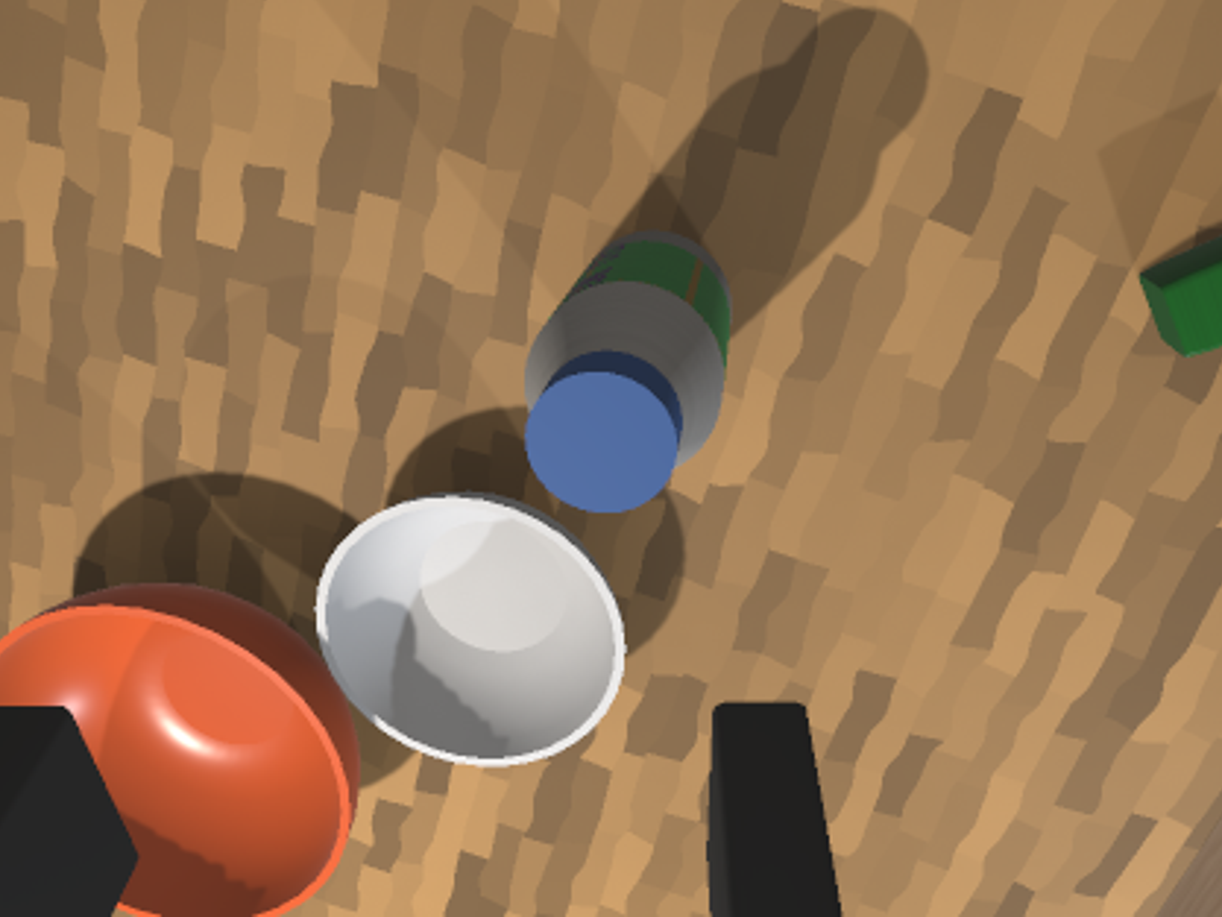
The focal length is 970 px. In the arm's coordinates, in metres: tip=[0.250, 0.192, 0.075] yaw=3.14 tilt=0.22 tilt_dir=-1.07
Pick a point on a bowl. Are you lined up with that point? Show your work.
Bowl: at (470, 628)
Where the gripper would land: (572, 436)
Error right in the picture ≈ -0.057 m
Error up in the picture ≈ -0.113 m
Picture right, in the arm's axes = (cos(yaw), sin(yaw)) = (cos(3.14), sin(3.14)) = (-1.000, 0.002)
Picture up, in the arm's axes = (-sin(yaw), cos(yaw)) = (-0.002, -1.000)
Move = error right × picture right + error up × picture up = -0.057 × (-1.000, 0.002) + (-0.113) × (-0.002, -1.000) = (0.057, 0.113) m
Target = tip + move = (0.250, 0.192) + (0.057, 0.113) = (0.307, 0.305) m
Length of the move = √(0.057² + 0.113²) = 0.127 m
Lined up (within 0.02 m)? 0.127 ≥ 0.02, so no
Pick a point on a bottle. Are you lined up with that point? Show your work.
Bottle: at (628, 373)
Where the gripper would land: (572, 436)
Error right in the picture ≈ 0.011 m
Error up in the picture ≈ 0.012 m
Picture right, in the arm's axes = (cos(yaw), sin(yaw)) = (cos(3.14), sin(3.14)) = (-1.000, 0.002)
Picture up, in the arm's axes = (-sin(yaw), cos(yaw)) = (-0.002, -1.000)
Move = error right × picture right + error up × picture up = 0.011 × (-1.000, 0.002) + 0.012 × (-0.002, -1.000) = (-0.011, -0.012) m
Target = tip + move = (0.250, 0.192) + (-0.011, -0.012) = (0.239, 0.180) m
Length of the move = √((-0.011)² + (-0.012)²) = 0.016 m
Lined up (within 0.02 m)? 0.016 < 0.02, so yes
